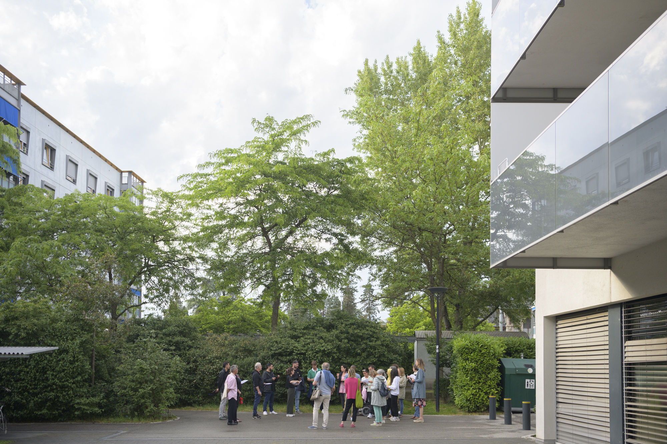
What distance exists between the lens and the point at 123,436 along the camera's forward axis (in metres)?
12.7

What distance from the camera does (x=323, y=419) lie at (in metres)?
14.7

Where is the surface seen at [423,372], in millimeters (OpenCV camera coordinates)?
(2674, 4459, 16438)

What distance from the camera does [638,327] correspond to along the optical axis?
9.34 m

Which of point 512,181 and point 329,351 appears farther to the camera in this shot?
point 329,351

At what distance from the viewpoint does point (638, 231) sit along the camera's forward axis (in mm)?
7793

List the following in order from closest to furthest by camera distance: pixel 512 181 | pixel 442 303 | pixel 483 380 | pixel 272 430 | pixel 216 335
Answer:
1. pixel 512 181
2. pixel 272 430
3. pixel 483 380
4. pixel 216 335
5. pixel 442 303

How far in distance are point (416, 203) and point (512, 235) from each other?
14.9 metres

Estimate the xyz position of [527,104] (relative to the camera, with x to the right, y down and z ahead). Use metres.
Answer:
(4.58, -2.77, 13.07)

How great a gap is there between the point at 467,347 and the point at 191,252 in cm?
1387

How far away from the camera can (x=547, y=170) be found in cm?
846

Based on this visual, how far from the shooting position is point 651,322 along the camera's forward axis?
8.95 meters

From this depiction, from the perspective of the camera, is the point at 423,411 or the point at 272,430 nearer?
the point at 272,430

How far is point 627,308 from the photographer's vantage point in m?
9.66

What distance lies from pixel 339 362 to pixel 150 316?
7.75m

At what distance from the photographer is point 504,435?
13477 mm

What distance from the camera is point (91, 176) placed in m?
42.7

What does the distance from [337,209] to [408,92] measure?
497 inches

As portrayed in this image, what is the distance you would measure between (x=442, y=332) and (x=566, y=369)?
1233cm

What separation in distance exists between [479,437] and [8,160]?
2168 centimetres

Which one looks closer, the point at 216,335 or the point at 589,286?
the point at 589,286

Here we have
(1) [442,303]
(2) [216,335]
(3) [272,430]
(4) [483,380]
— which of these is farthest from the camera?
(1) [442,303]

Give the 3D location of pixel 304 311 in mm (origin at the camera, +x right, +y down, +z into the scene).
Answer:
(-1340, 4136, 25469)
